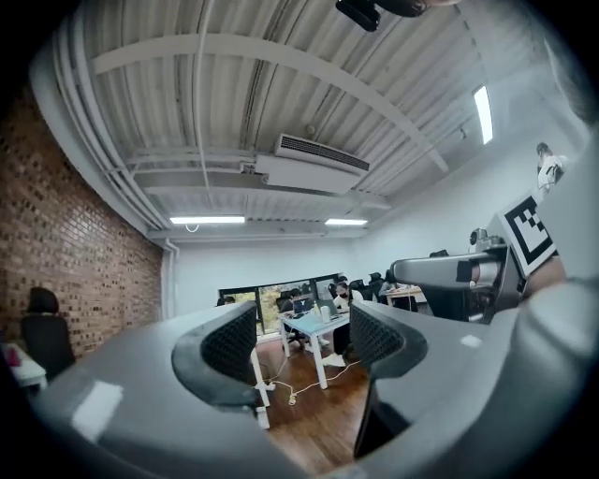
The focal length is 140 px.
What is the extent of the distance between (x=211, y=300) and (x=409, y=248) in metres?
4.798

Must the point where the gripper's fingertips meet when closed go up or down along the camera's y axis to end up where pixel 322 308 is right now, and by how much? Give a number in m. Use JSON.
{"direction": "down", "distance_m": 0.752}

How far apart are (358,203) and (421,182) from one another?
5.272 ft

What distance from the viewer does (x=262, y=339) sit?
8.629 feet

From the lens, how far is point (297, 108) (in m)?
1.164

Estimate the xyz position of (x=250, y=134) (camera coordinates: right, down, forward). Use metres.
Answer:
(-0.586, -1.172, 1.354)

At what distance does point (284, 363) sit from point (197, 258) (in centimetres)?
282.2

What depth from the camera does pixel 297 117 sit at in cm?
126.9

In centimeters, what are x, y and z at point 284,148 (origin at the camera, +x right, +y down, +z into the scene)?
(-17.9, -91.3, 131.4)

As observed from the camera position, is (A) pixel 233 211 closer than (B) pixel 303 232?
Yes

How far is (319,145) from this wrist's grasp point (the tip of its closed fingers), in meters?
1.731

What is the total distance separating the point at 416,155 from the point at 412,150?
0.239 metres

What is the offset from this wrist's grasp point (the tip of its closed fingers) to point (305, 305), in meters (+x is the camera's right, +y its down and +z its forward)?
(0.063, 1.097, 2.053)

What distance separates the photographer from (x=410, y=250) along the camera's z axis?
115.39 inches

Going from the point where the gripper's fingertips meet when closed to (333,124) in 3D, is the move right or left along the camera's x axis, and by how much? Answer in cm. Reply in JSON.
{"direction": "right", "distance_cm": 38.2}

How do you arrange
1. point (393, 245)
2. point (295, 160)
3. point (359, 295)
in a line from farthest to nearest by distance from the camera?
point (393, 245)
point (359, 295)
point (295, 160)

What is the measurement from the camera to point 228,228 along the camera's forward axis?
270.1 centimetres

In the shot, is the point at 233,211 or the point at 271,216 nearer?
the point at 233,211

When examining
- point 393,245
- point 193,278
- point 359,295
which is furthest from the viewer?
point 393,245

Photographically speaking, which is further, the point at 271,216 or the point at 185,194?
the point at 271,216

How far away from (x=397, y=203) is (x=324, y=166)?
255.6 cm

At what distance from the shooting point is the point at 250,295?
10.527 ft

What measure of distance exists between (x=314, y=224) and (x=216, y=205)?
253.6cm

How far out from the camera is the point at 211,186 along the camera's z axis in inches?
64.68

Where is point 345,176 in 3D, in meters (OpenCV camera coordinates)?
(0.656, -0.879, 1.924)

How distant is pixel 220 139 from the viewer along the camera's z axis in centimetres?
131.4

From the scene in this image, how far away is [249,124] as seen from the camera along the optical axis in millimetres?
1244
